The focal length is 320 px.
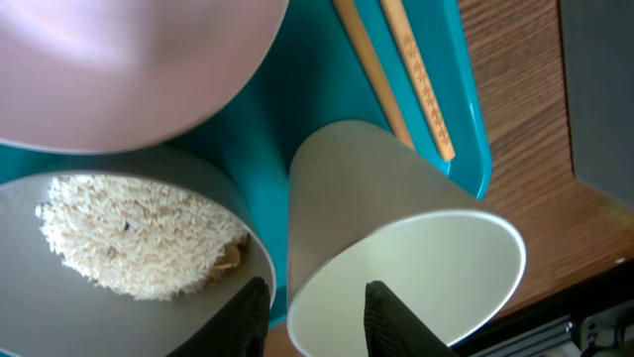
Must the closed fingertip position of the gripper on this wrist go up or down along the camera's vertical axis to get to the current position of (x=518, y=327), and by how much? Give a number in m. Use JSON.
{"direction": "down", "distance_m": 0.098}

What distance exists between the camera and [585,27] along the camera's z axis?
13.7 centimetres

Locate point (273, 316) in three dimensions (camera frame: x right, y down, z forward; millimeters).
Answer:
(-29, 91, 214)

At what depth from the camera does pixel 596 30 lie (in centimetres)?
13.4

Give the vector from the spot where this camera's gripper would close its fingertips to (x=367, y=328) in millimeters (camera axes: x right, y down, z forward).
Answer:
(15, 9, -3)

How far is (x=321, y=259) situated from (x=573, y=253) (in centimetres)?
26.7

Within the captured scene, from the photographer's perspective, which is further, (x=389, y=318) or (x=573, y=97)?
(x=573, y=97)

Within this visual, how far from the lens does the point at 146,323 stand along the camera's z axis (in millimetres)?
176

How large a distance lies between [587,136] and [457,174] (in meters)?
0.07

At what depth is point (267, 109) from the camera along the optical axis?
145 millimetres

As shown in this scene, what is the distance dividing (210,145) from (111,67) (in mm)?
49

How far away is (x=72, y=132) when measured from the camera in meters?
0.09

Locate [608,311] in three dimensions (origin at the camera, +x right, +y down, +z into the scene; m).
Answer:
(0.237, 0.108, 0.260)

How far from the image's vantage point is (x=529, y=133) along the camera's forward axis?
0.18 meters

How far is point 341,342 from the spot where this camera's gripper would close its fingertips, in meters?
0.04

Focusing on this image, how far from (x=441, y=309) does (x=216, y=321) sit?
9.0 centimetres

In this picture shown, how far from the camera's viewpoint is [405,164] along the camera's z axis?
0.348 feet

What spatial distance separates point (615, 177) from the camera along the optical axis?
17.3 cm

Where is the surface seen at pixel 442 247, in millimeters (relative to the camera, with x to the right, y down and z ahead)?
(49, 26, 126)

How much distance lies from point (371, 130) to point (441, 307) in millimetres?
77

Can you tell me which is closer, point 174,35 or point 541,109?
point 174,35

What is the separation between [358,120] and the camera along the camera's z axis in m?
0.16

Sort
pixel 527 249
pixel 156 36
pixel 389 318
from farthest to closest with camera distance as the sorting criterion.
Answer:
1. pixel 527 249
2. pixel 156 36
3. pixel 389 318

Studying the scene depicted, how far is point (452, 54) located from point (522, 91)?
61 millimetres

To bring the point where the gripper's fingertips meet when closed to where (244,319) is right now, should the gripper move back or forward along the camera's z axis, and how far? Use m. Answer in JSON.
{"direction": "back", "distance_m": 0.028}

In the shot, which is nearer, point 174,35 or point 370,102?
point 174,35

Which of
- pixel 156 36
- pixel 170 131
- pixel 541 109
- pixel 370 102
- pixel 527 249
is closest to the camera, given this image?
pixel 170 131
